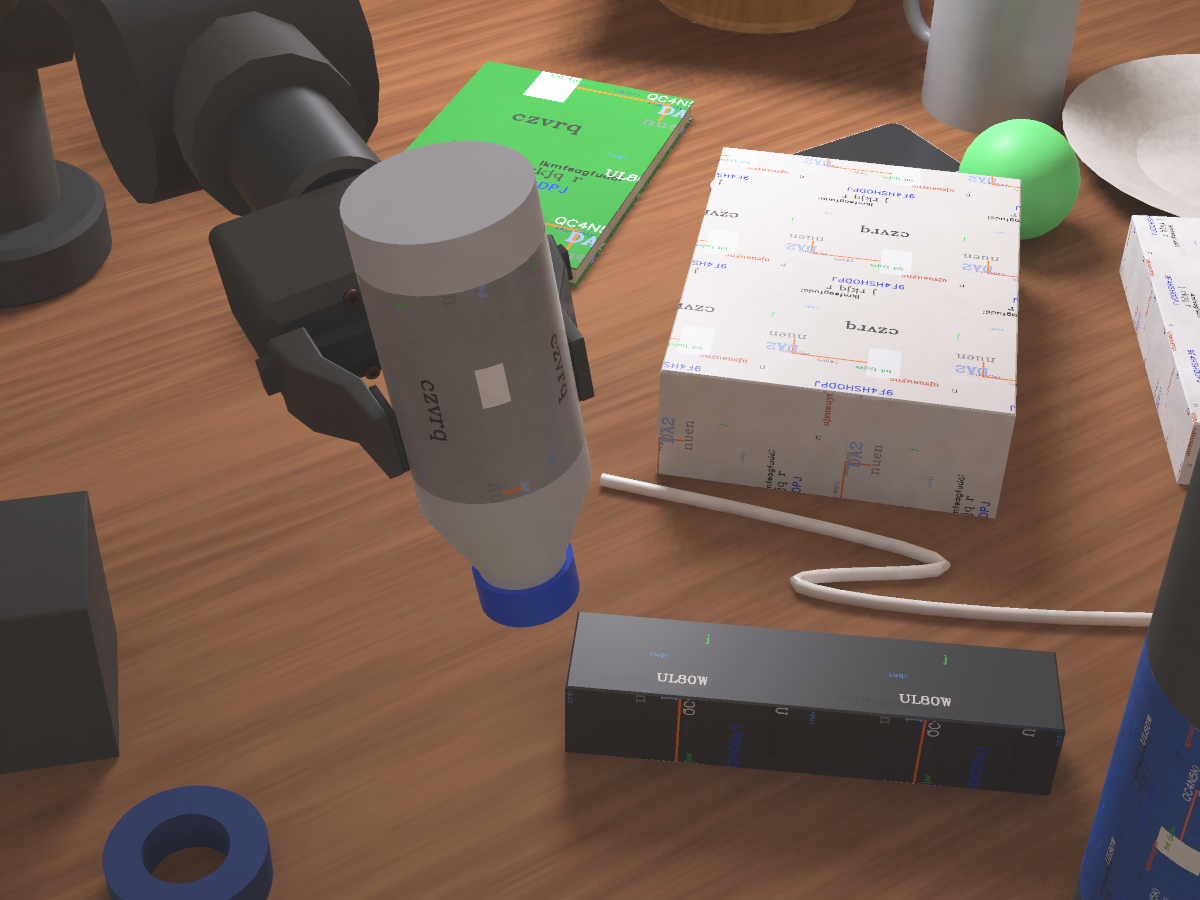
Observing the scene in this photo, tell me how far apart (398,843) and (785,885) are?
0.482 feet

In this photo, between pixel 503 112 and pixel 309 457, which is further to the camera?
pixel 503 112

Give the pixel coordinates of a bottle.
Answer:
(476,363)

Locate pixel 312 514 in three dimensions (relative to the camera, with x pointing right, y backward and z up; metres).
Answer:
(-0.132, -0.847, -0.030)

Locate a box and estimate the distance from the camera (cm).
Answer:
[848,334], 85.9 cm

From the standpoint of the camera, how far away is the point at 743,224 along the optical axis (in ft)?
3.06

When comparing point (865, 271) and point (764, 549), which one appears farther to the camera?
point (865, 271)

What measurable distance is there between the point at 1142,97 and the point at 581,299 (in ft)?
1.35

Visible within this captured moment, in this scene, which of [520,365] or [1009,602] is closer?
[520,365]

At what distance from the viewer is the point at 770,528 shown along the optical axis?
84.5cm

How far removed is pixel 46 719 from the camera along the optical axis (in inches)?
27.90

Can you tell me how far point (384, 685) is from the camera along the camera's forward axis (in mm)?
763

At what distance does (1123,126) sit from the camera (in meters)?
1.13

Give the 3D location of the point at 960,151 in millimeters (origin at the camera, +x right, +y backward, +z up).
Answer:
(219, -1119, 181)

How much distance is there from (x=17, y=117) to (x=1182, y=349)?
1.946 feet

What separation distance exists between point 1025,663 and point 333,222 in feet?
1.10

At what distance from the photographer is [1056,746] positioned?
27.73 inches

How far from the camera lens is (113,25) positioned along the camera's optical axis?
25.55 inches

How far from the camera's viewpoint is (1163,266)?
954 mm
